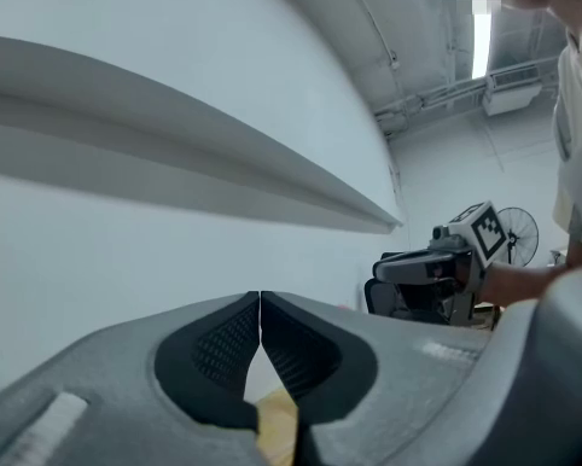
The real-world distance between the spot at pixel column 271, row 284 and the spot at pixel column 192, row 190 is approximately 36.1 centimeters.
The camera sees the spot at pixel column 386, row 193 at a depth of 156.5 centimeters.
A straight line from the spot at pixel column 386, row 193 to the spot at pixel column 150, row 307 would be 178.1 centimeters long.
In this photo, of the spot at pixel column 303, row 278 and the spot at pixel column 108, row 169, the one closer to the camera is the spot at pixel column 108, row 169.
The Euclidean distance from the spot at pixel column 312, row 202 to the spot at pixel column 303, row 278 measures 32.9 centimeters.
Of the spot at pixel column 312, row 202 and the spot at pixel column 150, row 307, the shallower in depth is the spot at pixel column 150, row 307.
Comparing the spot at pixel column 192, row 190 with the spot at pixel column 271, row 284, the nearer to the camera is the spot at pixel column 192, row 190.
